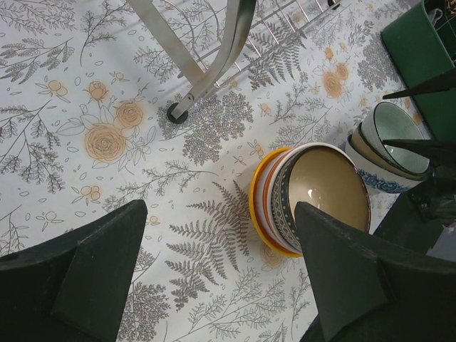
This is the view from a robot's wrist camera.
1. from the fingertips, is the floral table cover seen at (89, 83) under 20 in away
Yes
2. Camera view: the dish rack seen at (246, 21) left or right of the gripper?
Right
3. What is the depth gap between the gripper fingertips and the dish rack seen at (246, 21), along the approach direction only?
4.4 in
